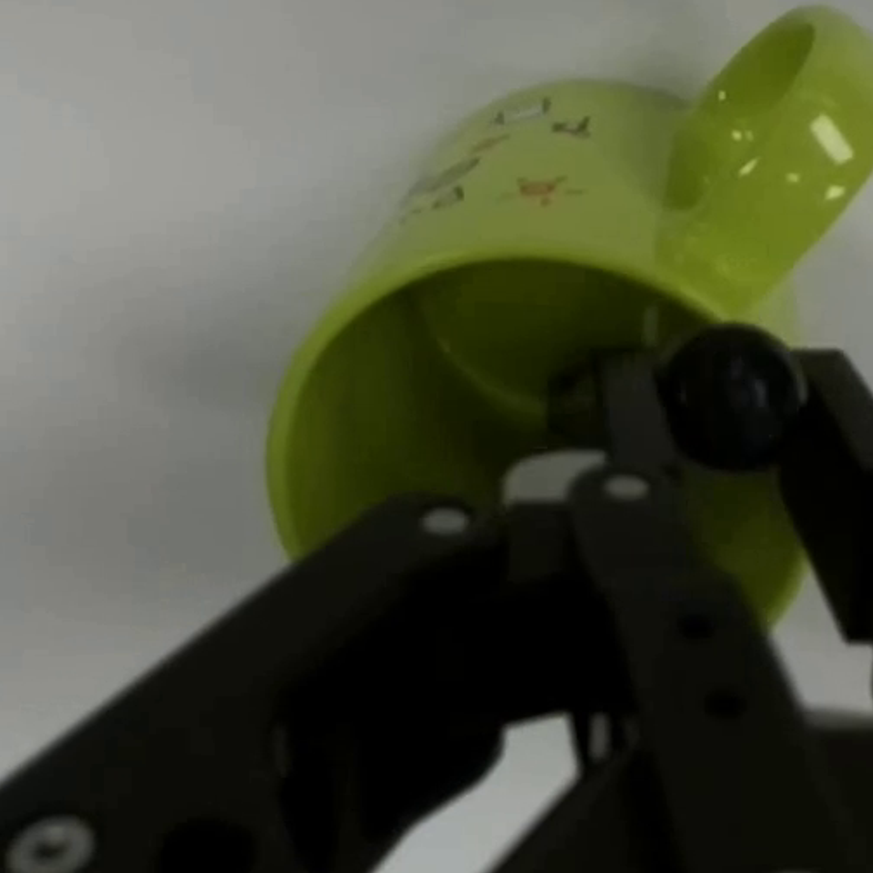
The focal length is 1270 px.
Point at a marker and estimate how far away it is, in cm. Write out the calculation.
Location: (735, 395)
Opposite edges: (699, 461), (760, 329)
Span in the image = √((760 − 699)² + (461 − 329)²) = 145 px
True span ≈ 1.8 cm
Distance from the camera = focal length × true span ÷ span in the image = 1270 × 1.8 ÷ 145 = 15.8 cm
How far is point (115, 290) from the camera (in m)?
0.30
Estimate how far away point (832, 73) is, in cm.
19.3
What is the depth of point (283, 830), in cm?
8.6
